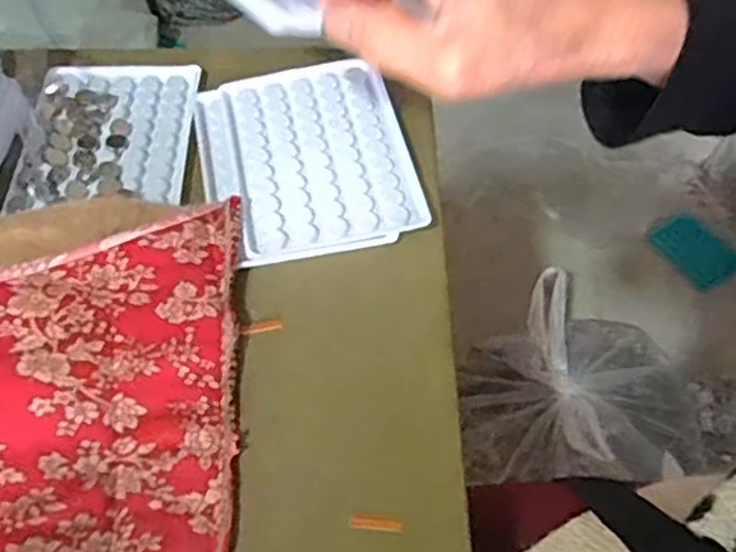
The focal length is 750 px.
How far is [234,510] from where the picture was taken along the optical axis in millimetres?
304

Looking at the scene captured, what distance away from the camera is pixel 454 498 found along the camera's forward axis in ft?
1.027

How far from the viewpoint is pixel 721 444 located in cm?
106.2

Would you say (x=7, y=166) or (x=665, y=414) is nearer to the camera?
(x=7, y=166)

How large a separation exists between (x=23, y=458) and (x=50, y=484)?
0.017m

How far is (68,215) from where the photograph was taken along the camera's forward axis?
35.3 cm

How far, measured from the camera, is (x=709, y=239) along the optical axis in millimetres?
1273

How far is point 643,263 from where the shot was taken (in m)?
1.307

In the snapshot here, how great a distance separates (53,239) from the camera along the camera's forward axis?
34.2 centimetres

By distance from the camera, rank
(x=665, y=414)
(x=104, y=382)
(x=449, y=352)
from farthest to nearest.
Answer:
(x=665, y=414)
(x=449, y=352)
(x=104, y=382)

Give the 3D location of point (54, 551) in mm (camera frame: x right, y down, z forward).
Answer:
(-124, 109, 290)

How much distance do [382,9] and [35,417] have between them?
21.8cm

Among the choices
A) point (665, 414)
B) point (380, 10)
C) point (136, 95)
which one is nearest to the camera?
point (380, 10)

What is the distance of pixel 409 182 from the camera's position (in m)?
0.396

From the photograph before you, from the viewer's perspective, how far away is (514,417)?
38.23 inches

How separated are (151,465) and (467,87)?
0.198 m

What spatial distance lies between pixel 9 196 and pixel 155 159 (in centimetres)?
8.0

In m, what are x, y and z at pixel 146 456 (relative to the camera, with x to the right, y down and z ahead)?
(-0.094, 0.076, 0.313)

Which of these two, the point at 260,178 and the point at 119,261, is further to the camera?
the point at 260,178

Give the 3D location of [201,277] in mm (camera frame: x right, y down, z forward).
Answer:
(-79, 1, 349)

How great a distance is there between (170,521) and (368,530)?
0.080 meters

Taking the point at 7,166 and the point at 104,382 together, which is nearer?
the point at 104,382
